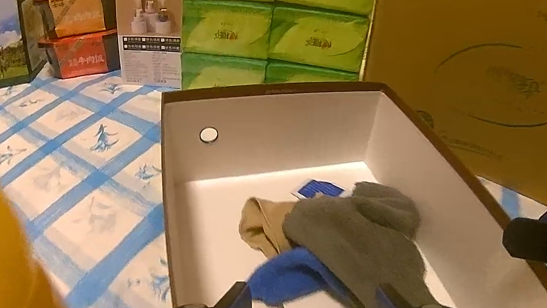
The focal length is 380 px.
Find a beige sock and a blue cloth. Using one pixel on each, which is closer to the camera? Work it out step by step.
Beige sock: pixel (262, 223), depth ~ 35.6 cm
Blue cloth: pixel (285, 278), depth ~ 31.6 cm
Compare the depths: 31.6 < 35.6
Answer: blue cloth
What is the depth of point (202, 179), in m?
0.41
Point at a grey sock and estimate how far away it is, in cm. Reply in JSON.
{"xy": [355, 233], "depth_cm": 30.1}
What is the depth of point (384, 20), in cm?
43.5
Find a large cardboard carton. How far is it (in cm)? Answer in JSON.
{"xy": [526, 31], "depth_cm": 35.3}
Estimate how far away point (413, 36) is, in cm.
42.9
